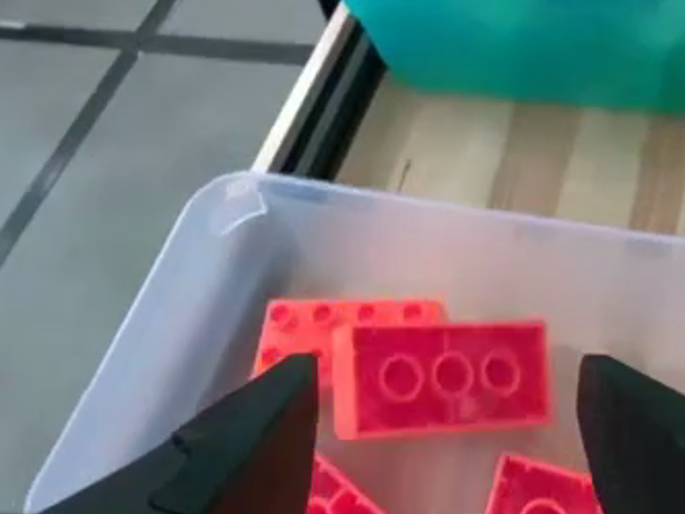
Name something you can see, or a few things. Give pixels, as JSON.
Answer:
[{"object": "clear translucent bin", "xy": [157, 337]}]

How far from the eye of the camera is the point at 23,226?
1.685 metres

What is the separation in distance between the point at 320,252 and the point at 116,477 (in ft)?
0.594

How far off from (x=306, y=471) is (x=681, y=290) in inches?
5.11

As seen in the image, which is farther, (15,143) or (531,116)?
(15,143)

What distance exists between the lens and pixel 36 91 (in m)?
1.950

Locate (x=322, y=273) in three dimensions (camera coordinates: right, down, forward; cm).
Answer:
(-0.7, 0.6, 25.7)

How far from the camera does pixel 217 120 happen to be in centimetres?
162.0

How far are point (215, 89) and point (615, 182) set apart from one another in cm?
154.0

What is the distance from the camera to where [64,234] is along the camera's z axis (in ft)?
5.291

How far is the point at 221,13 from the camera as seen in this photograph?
1847 millimetres

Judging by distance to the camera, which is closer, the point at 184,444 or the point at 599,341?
the point at 184,444

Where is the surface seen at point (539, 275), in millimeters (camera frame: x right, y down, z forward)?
(61, 6, 201)

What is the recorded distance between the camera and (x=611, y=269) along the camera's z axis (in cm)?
18.2

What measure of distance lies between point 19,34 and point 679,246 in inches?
92.44

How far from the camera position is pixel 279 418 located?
81 mm

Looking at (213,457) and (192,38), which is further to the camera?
(192,38)

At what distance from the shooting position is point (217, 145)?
157.4cm
